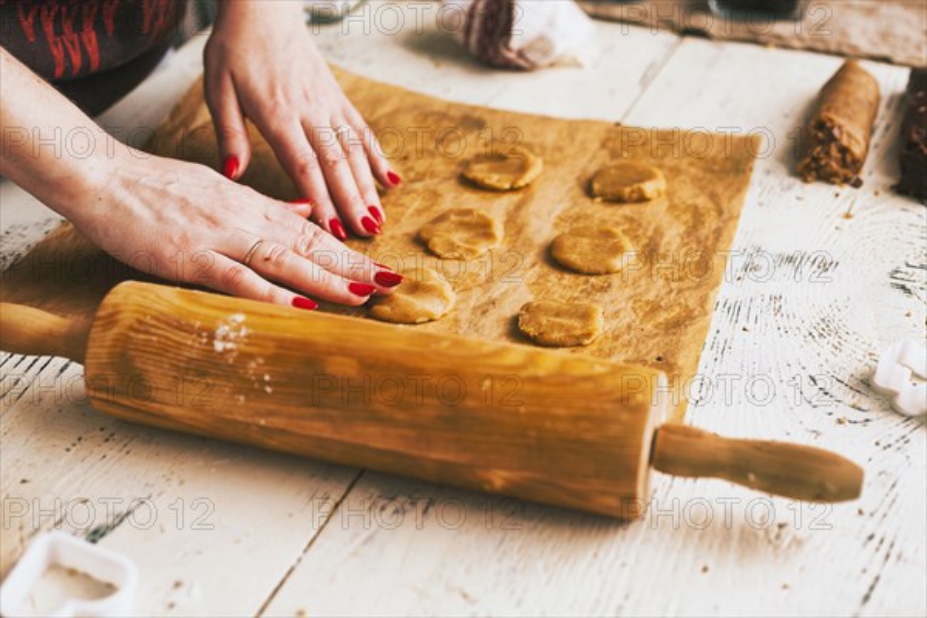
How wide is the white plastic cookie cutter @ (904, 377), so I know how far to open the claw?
4.2 cm
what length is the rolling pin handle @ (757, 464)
10.6 cm
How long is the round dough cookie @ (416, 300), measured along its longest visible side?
5.2 cm
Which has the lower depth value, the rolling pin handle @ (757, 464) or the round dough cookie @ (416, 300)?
the rolling pin handle
